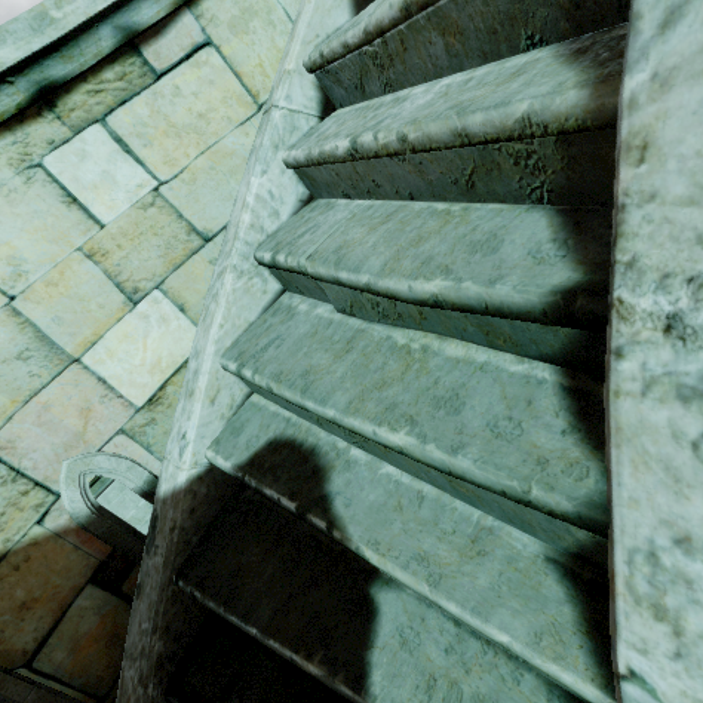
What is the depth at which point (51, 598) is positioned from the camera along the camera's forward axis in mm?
2430

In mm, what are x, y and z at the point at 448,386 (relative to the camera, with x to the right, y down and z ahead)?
(255, 85, 1240)

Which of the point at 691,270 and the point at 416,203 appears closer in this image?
the point at 691,270

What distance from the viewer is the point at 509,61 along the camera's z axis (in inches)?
43.6

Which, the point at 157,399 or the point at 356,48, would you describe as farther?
the point at 157,399

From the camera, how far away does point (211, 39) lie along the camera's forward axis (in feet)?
8.03

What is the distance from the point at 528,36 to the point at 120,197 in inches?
85.8

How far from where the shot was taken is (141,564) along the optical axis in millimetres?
2511

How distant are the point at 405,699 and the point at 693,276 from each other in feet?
4.30

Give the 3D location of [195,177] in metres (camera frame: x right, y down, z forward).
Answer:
(-0.88, -0.99, 2.62)

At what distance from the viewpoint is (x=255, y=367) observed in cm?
211

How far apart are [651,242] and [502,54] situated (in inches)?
32.3

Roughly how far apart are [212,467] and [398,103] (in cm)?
190

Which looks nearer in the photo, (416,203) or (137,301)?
(416,203)

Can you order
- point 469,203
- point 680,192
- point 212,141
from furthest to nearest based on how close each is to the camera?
point 212,141 → point 469,203 → point 680,192

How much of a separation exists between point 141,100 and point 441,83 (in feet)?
5.88

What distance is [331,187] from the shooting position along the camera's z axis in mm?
2133

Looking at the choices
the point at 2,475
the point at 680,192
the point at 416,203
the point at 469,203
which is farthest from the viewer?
the point at 2,475

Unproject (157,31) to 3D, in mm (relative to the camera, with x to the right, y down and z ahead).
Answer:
(-1011, -1677, 2365)

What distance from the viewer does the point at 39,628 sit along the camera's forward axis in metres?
2.39

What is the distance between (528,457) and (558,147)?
613 millimetres

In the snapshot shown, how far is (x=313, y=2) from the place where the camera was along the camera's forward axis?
215 cm

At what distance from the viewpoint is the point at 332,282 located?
1716 mm
